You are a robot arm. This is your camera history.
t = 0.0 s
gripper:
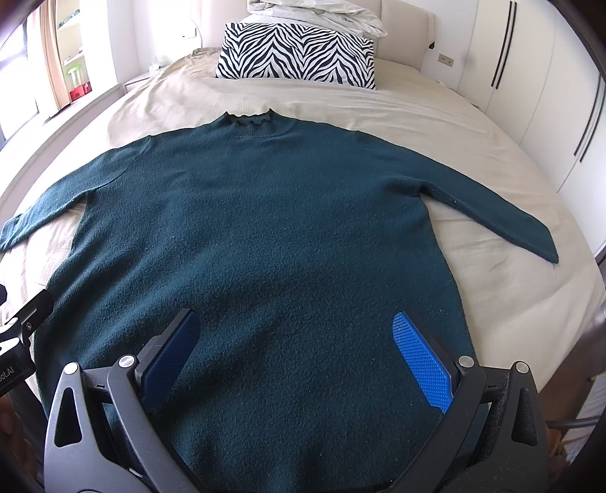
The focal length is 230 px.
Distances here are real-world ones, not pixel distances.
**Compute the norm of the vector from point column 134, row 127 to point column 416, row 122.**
695 millimeters

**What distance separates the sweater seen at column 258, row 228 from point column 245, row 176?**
99 millimeters

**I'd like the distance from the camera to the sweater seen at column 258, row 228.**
243 millimeters

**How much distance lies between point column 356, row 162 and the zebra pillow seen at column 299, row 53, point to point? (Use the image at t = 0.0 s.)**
631 millimeters

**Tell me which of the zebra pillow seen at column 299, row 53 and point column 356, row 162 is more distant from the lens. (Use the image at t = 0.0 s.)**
the zebra pillow seen at column 299, row 53

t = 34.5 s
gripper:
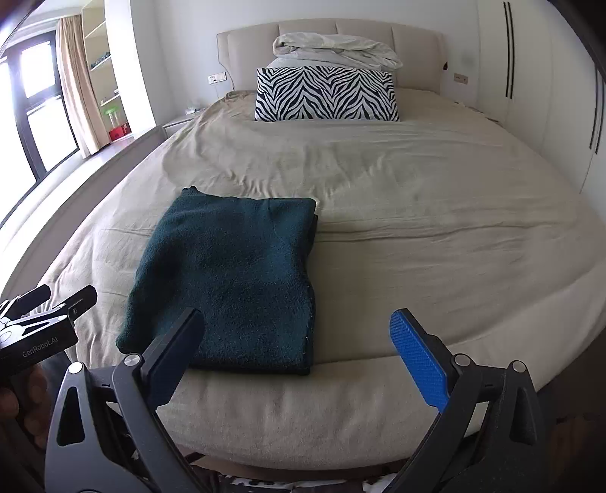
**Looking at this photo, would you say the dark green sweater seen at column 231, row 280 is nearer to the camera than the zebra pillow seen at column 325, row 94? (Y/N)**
Y

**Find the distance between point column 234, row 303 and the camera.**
230 millimeters

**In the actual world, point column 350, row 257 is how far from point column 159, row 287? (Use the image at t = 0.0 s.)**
187 millimeters

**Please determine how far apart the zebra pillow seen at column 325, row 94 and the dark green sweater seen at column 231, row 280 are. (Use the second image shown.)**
852 millimeters

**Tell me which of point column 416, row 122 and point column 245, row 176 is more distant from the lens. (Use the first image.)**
point column 416, row 122

